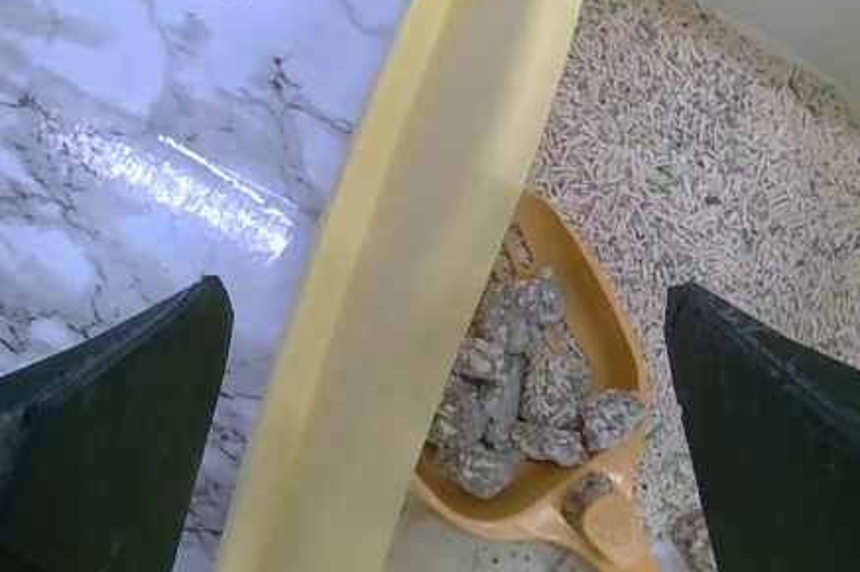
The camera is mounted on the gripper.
**So that the arms' paths don't cross, which object should the left-hand arm in the image handle, the beige litter @ (701, 162) or the small orange plastic scoop @ (540, 240)?
(A) the beige litter
(B) the small orange plastic scoop**
B

**With the camera looking straight north, which compass direction, east or west, leads from the small orange plastic scoop @ (540, 240) toward the beige litter @ (701, 162)?
(A) east
(B) west**
A

